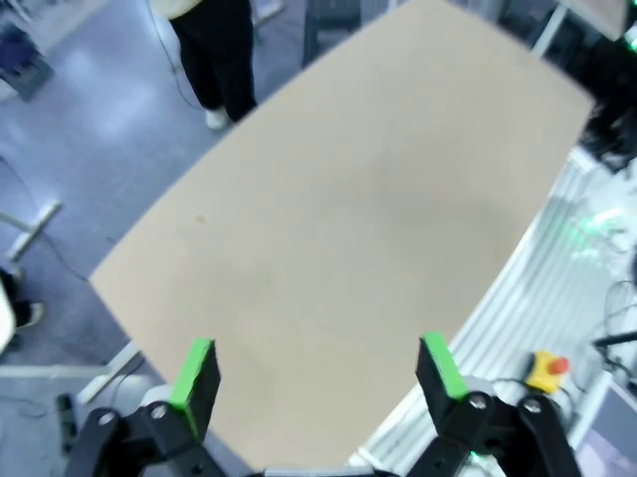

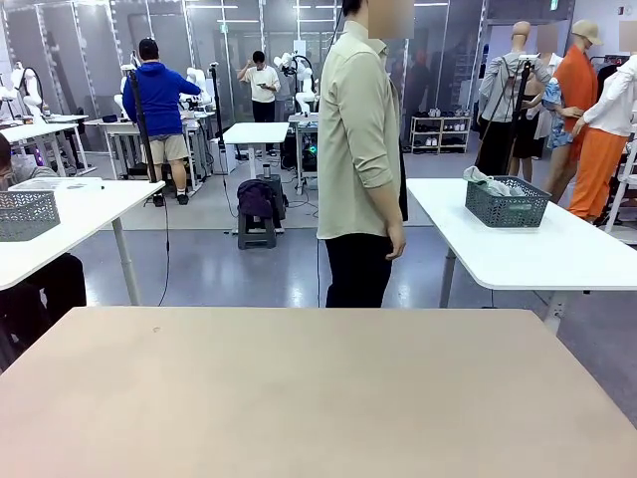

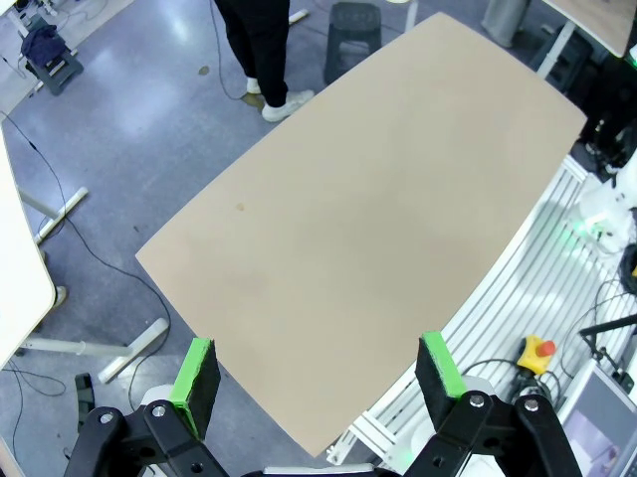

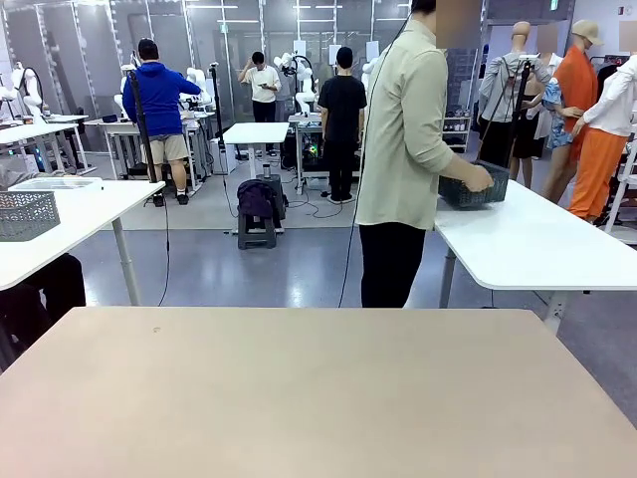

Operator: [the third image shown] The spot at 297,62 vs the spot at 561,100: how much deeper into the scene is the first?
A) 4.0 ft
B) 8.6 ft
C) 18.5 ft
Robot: A) 4.0 ft
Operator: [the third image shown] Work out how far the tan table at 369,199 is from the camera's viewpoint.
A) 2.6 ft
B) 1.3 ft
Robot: A) 2.6 ft
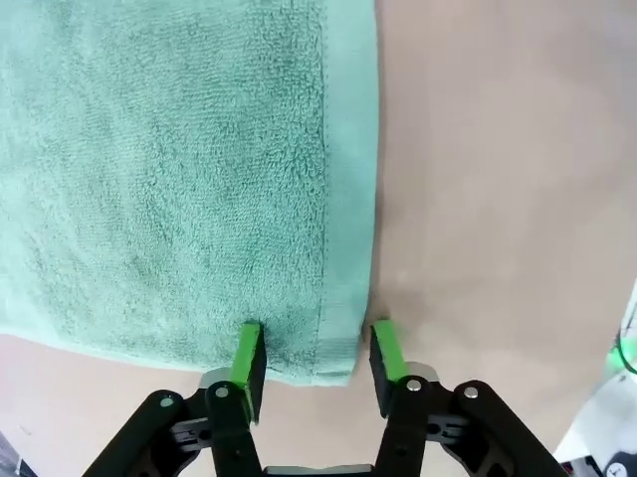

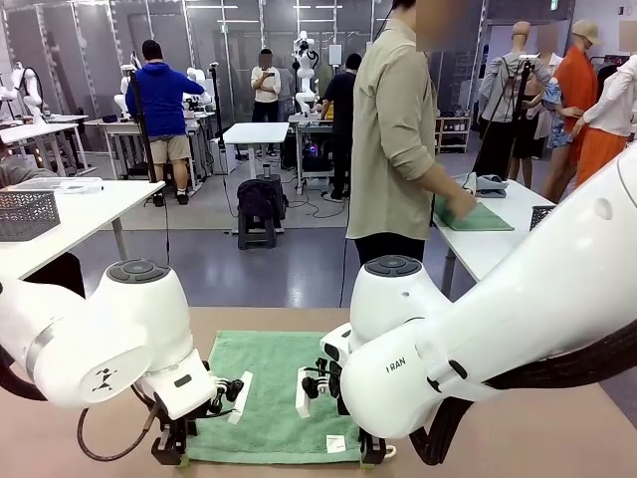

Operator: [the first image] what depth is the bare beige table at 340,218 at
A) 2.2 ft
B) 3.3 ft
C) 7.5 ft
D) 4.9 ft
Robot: A) 2.2 ft
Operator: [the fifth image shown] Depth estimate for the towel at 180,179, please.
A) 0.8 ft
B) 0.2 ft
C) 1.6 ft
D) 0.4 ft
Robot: D) 0.4 ft
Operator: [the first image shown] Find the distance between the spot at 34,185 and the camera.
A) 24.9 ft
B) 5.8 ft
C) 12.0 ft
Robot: B) 5.8 ft
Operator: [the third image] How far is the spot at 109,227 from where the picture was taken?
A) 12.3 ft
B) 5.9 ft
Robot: B) 5.9 ft
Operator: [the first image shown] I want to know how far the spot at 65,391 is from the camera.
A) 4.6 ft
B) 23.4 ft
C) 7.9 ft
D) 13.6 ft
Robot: A) 4.6 ft
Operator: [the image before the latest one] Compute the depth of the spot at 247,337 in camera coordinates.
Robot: 0.5 ft
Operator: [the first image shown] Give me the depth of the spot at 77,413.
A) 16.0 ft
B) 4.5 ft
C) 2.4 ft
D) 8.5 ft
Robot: B) 4.5 ft
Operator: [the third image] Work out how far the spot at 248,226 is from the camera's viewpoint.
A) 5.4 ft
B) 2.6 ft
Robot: B) 2.6 ft
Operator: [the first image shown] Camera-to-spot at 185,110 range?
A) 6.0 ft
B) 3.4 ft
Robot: A) 6.0 ft
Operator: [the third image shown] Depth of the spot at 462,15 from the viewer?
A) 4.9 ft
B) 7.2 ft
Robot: B) 7.2 ft
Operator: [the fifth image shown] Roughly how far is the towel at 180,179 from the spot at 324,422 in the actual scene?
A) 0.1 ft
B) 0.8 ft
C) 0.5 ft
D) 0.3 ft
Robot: C) 0.5 ft
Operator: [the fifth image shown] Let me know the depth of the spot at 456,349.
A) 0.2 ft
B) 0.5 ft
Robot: B) 0.5 ft
